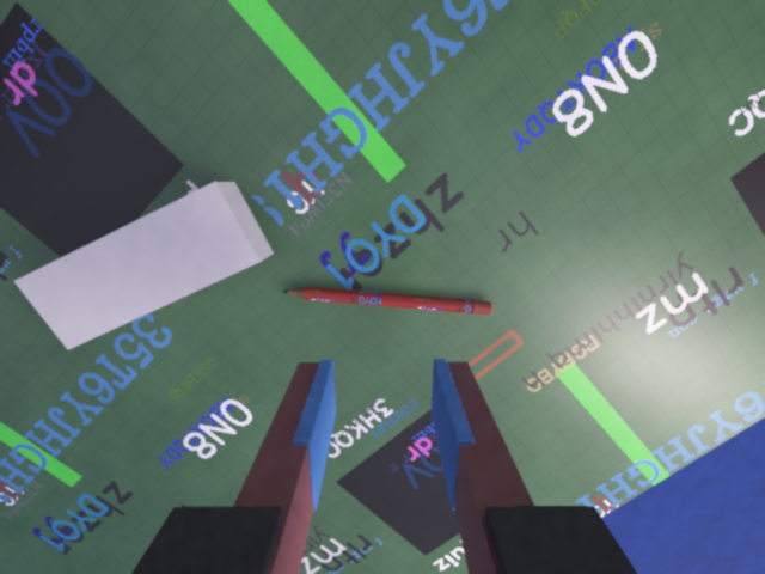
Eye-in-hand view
TCP to the block, side/vertical/depth components, in meters? A rough figure will do.
Answer: left by 0.12 m / up by 0.04 m / forward by 0.06 m
You're trying to reach pixel (544, 279). Move left or right?
Answer: right
How far past the fingertips, in the pointing direction, is the pen, in meters? A rough figure will do.
Answer: 0.08 m
How far ahead of your fingertips is pixel (36, 232), counting only the way the gripper faces, in meters? A rough figure will do.
Answer: 0.08 m
